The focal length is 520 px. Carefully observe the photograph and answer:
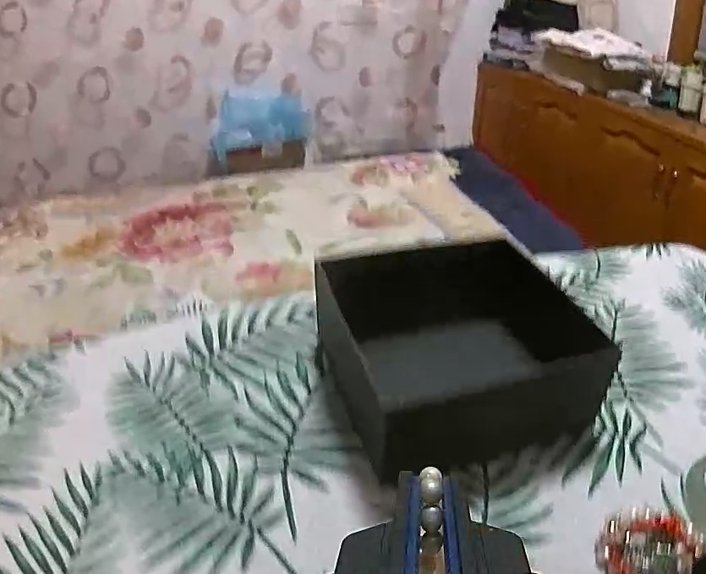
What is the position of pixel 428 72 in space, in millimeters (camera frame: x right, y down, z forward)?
(295, -939, 2112)

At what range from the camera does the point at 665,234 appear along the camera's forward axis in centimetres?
137.4

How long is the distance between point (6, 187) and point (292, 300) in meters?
2.010

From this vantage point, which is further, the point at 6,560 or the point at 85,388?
the point at 85,388

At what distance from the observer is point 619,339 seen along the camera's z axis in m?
0.328

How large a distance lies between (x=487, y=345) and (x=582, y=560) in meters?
0.157

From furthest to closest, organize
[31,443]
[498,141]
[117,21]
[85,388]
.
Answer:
1. [498,141]
2. [117,21]
3. [85,388]
4. [31,443]

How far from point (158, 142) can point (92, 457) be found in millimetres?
1926

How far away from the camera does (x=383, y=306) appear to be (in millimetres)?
323

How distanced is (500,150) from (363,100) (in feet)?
2.056

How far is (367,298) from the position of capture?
31.8 cm

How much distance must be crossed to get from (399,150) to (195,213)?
125.0 cm

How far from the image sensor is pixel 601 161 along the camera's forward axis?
5.247ft

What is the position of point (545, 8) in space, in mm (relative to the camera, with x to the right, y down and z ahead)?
(759, -1219, 1887)

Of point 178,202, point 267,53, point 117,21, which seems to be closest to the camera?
point 178,202

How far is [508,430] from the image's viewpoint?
0.234 metres

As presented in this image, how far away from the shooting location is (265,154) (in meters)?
1.861

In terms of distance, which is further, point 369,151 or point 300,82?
point 369,151

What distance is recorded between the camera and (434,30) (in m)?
2.024

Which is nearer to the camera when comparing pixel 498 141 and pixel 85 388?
pixel 85 388

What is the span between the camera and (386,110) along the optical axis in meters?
2.150

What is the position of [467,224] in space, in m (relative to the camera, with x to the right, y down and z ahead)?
(0.258, -0.145, 1.160)

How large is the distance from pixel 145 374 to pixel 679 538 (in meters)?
0.308
